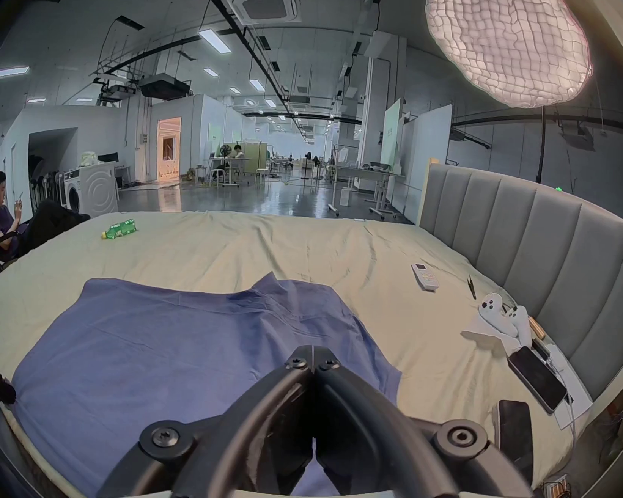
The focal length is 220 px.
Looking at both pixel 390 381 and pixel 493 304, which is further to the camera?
pixel 493 304

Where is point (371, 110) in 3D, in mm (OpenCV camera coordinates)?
(1579, -3691, 4857)

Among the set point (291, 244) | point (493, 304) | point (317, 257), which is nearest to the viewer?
point (493, 304)

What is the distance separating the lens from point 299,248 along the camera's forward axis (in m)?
0.674

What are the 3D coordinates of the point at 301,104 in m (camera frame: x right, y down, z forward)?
(-0.352, -5.024, 6.452)

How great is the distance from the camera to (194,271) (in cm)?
48.7

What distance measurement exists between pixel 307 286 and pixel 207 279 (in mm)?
237

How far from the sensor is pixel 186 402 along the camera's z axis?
197mm

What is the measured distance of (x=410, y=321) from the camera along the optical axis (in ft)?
1.280

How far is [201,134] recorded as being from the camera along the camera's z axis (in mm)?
5620

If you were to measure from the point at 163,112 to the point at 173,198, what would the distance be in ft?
13.952

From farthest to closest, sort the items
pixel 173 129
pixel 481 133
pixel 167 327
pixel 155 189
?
pixel 481 133 > pixel 173 129 > pixel 155 189 > pixel 167 327

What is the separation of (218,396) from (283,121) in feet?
25.115

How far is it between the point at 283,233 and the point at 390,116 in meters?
4.120

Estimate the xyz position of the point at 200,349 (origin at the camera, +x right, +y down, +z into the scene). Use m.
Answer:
(-0.173, 0.155, 0.283)

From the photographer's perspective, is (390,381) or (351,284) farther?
(351,284)

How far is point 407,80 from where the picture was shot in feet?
16.743

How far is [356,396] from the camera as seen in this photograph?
0.063 metres

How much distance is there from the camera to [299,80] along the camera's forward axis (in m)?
6.083

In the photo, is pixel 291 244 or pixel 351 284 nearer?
pixel 351 284

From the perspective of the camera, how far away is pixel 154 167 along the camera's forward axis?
5677 mm

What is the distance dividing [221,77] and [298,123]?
3.234 metres

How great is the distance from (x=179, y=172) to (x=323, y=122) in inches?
197.33
